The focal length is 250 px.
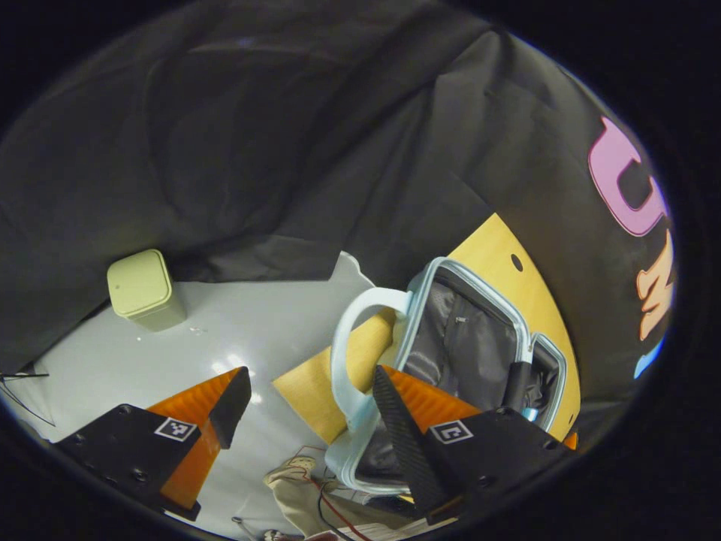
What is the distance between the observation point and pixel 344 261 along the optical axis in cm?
108.6

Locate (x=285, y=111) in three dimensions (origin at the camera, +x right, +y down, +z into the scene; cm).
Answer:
(-11.9, -33.6, 33.6)

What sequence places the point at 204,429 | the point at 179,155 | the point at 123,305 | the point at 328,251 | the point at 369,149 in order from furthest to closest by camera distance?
the point at 328,251, the point at 369,149, the point at 123,305, the point at 179,155, the point at 204,429

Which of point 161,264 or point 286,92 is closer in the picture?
point 286,92

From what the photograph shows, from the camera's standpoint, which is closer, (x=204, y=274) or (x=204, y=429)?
(x=204, y=429)

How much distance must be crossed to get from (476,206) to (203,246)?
2.772 ft

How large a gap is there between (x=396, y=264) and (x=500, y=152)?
65.9 centimetres

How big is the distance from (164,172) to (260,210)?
29.6cm

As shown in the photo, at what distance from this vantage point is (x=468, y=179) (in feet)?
2.18

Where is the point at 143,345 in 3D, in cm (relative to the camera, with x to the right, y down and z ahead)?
(-71.7, 29.5, 52.6)

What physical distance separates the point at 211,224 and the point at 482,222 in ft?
2.64

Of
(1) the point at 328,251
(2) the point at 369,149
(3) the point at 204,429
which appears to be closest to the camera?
(3) the point at 204,429

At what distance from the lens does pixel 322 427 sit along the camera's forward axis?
0.19 metres

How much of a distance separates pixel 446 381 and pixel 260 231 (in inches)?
25.21

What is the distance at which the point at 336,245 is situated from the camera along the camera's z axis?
888 mm

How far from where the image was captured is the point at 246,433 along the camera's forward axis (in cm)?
54.7

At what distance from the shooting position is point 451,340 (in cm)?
26.6

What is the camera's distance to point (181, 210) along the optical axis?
39.6cm

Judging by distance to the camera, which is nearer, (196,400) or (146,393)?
(196,400)

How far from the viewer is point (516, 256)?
0.58 metres

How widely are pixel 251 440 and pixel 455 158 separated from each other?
1.22 meters

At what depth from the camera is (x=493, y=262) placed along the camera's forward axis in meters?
0.50

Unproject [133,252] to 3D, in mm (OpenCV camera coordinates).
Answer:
(-573, -59, 408)
